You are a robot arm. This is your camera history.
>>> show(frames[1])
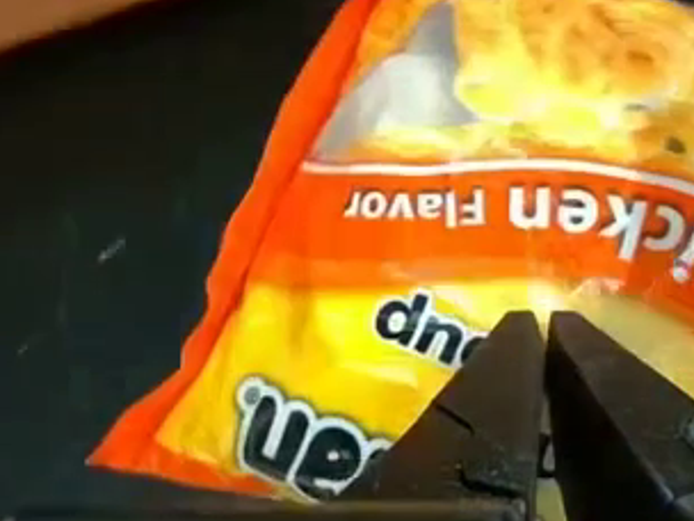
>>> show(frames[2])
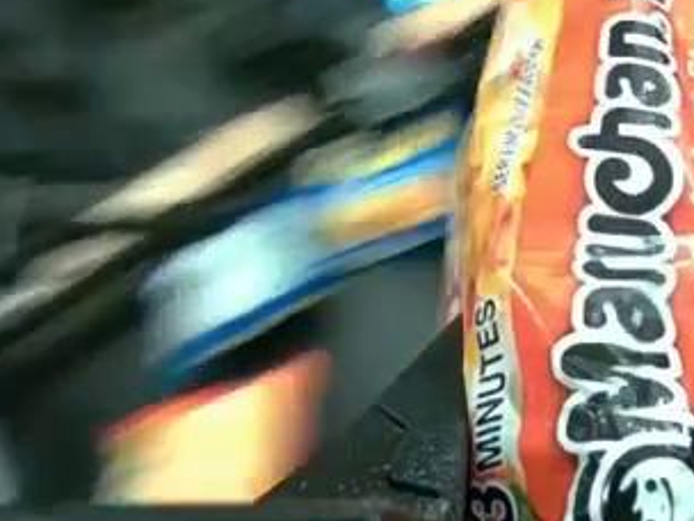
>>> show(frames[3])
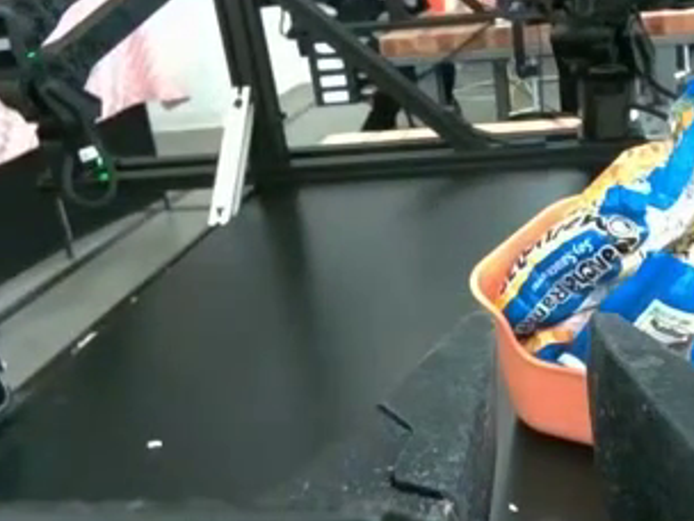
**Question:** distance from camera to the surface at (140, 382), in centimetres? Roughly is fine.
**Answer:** 47

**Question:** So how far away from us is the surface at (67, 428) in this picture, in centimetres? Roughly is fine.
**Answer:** 44

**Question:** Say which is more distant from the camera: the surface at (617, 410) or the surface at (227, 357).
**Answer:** surface at (227, 357)

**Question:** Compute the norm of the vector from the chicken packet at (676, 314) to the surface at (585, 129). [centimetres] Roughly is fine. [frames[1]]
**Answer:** 3

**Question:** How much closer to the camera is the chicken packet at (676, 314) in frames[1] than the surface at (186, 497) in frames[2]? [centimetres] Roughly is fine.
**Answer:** 33

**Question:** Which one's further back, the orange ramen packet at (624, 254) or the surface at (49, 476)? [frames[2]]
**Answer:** surface at (49, 476)

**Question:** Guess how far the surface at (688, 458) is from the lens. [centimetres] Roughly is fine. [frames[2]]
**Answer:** 7

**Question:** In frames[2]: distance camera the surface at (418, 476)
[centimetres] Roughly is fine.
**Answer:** 6

